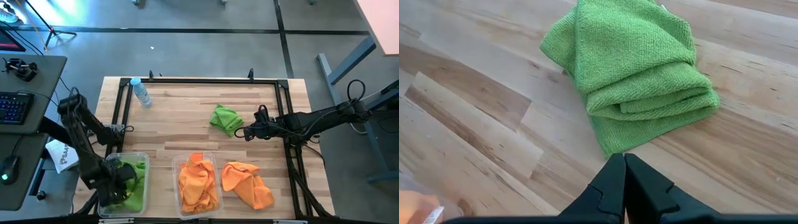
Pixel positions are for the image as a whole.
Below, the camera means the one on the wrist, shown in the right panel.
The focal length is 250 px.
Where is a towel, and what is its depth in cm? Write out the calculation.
Pixel: (637, 68)
Opposite edges: (582, 94), (689, 28)
Size in the image = sqrt((689 - 582)**2 + (94 - 28)**2) = 126 px
Actual size ~ 11.5 cm
Distance from the camera = focal length * actual size / size in the image = 250 * 11.5 / 126 = 22.8 cm
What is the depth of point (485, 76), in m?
0.341
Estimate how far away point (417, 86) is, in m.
0.387
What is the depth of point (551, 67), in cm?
30.5
